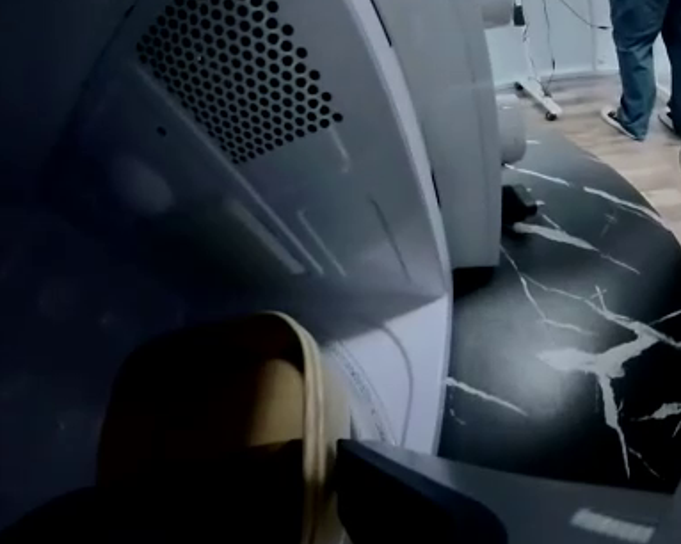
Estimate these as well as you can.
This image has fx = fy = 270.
Query: How much distance separates the camera from the point at (473, 384)?
a: 5.9 inches
b: 12.3 inches
c: 25.4 inches
d: 2.9 inches
Result: a: 5.9 inches
Query: distance from camera to the point at (427, 274)?
a: 11.1 inches
b: 5.3 inches
Result: b: 5.3 inches
Query: Which of the point at (475, 315) and the point at (424, 224) is at the front, depth-wise?
a: the point at (475, 315)
b: the point at (424, 224)
Result: b: the point at (424, 224)
Query: which one closer to camera, the point at (420, 159) or the point at (512, 272)?
a: the point at (512, 272)
b: the point at (420, 159)
Result: b: the point at (420, 159)
Query: I need to know: is the point at (516, 180) over 5 inches from the camera?
a: Yes
b: No
Result: a: Yes
Query: Find the distance between the point at (516, 180) and the point at (512, 272).
a: 2.4 inches
b: 4.2 inches
Result: b: 4.2 inches
Query: Between the point at (424, 224) and the point at (427, 274), how far is it?
a: 1.3 inches
b: 2.7 inches
Result: a: 1.3 inches
